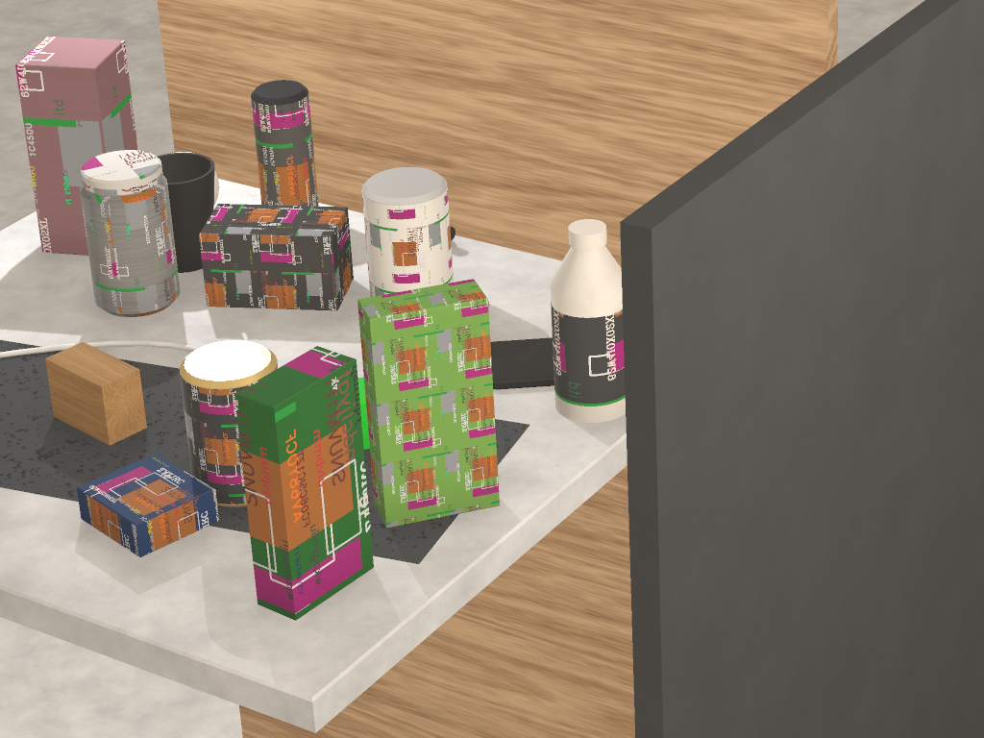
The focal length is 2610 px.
- distance from camera to the surface at 179,213 (meters): 2.34
- distance from camera to the jar near 129,233 (meters): 2.25
- distance from camera to the surface at 377,440 (meters): 1.93
- distance from camera to the can near 406,230 (meters): 2.23
